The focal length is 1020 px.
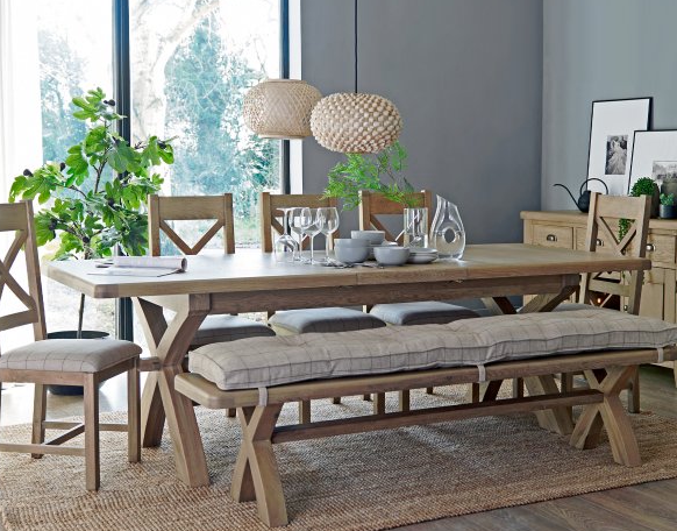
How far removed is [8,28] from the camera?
5073 mm

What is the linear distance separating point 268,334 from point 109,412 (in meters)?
0.97

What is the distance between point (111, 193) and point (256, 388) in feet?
7.69

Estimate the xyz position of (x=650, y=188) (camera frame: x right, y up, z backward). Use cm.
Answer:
(160, 40, -519)

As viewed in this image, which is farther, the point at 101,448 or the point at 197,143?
the point at 197,143

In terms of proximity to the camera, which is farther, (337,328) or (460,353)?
(337,328)

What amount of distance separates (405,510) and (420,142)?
3.69 metres

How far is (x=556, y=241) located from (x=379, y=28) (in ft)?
5.61

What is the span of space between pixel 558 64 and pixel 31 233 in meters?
4.12

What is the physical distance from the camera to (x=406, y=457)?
3.73 meters

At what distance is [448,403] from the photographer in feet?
15.3

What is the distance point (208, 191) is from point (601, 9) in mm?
2639

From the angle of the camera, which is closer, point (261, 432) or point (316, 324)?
point (261, 432)

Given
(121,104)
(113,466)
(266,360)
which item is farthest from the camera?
(121,104)

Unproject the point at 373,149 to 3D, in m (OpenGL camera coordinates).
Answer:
(0.14, 0.44, -3.87)

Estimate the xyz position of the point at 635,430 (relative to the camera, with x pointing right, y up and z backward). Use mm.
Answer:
(1201, -665, -4111)

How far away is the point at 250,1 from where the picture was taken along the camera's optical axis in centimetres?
607

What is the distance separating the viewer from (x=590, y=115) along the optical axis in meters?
6.36

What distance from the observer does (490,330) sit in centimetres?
339

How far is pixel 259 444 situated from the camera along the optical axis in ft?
10.1

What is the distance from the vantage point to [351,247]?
378 centimetres

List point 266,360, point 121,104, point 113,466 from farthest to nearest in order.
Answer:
point 121,104, point 113,466, point 266,360

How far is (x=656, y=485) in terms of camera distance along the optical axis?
3.43 m
